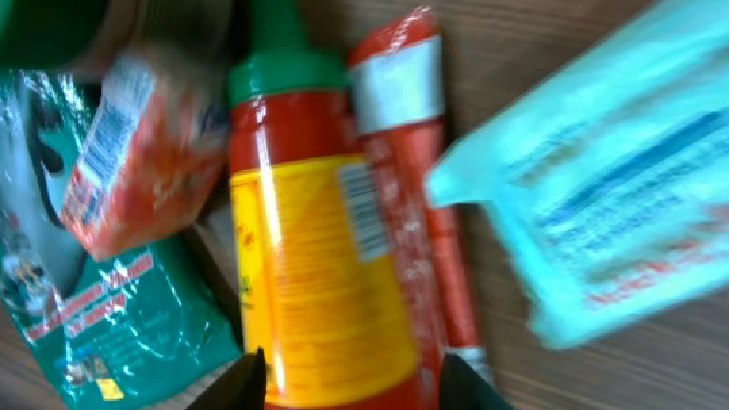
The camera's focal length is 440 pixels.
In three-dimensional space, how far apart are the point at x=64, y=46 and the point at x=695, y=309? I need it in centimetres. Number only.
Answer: 21.0
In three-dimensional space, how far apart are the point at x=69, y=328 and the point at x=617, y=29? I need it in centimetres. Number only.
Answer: 27.1
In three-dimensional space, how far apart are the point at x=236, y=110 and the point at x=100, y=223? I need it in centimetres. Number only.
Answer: 6.4
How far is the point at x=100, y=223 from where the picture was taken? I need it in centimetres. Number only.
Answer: 15.0
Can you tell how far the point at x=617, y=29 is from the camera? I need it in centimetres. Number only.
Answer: 13.6
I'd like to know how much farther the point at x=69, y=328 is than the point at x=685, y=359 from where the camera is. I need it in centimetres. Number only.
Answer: 7.0
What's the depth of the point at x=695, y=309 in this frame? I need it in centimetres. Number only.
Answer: 14.6
